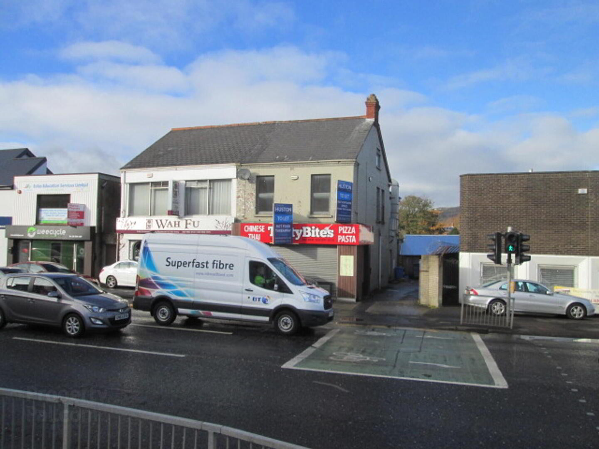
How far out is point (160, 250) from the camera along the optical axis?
13.9 meters

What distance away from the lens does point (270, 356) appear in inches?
389

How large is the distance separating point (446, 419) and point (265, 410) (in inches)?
96.3

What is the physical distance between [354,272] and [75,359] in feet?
43.7

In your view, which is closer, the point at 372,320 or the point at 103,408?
the point at 103,408

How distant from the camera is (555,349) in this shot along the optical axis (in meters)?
11.4

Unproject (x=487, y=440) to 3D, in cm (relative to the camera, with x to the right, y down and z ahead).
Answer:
(225, 259, 566)

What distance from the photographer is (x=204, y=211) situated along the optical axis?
23.6m

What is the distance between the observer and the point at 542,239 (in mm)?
20000

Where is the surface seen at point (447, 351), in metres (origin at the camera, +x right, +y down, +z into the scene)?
(3.41, 2.92, 10.88)

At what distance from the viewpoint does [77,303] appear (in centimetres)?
1127

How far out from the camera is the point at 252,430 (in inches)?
228

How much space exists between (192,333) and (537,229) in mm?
15251

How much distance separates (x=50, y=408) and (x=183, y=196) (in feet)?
60.6

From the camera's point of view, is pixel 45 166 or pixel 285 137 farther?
pixel 45 166

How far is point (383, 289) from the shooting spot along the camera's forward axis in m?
27.1

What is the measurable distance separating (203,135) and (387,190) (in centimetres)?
1198

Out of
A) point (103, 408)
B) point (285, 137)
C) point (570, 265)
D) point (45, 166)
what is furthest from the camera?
point (45, 166)

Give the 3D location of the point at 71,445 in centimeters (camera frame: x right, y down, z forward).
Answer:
(-247, 238, 511)

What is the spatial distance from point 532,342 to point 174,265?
9990 millimetres

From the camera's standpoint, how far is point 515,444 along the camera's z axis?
558 cm

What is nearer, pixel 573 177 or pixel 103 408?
pixel 103 408

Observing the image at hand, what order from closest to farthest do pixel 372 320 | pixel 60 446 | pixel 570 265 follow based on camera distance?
pixel 60 446
pixel 372 320
pixel 570 265
